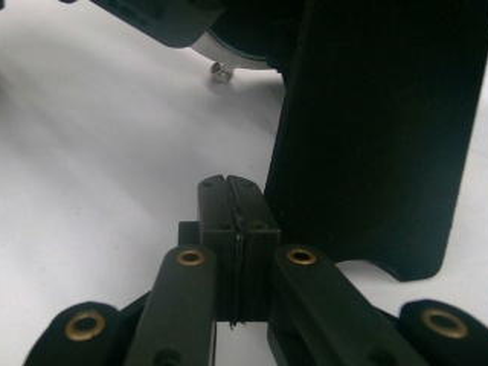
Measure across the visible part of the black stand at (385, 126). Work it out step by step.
Physical size ≈ 6.3 cm
Edge pixels: (282, 105), (469, 144)
Size in the image = √((469 - 282)² + (144 - 105)²) = 191 px
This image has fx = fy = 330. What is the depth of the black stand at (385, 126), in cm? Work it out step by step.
Depth = focal length · physical size / size in the image = 330 · 6.3 / 191 = 10.9 cm
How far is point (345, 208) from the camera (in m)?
0.11
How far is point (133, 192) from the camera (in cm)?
13.6
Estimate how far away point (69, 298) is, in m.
0.11
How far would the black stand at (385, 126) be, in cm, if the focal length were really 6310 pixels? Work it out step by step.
Depth = focal length · physical size / size in the image = 6310 · 6.3 / 191 = 208.1 cm
